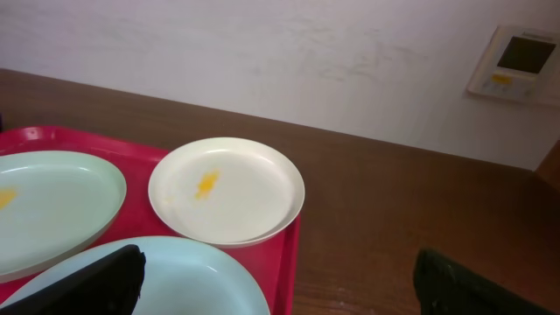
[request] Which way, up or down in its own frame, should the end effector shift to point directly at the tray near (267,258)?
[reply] down
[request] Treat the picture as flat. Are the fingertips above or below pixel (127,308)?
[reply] above
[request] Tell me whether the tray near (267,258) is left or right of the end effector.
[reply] left
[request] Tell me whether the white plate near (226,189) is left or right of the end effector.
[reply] left
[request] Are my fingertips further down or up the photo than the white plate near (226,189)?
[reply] down
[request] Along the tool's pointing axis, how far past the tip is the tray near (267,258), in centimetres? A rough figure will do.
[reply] 15 cm
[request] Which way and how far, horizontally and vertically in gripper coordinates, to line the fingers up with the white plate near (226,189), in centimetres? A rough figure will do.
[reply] left by 7 cm / down by 12 cm
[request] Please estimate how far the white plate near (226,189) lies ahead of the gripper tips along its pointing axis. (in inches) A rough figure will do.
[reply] 10 in
